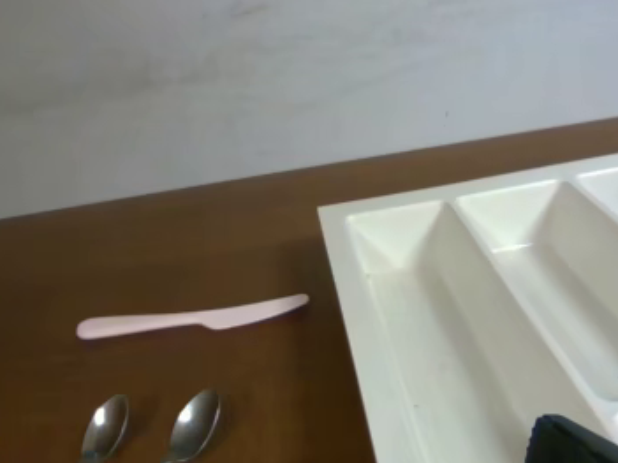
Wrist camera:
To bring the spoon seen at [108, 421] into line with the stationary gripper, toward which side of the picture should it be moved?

right

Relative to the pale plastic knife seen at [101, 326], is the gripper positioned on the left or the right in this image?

right

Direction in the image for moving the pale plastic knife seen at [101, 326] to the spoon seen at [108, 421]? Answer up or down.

down

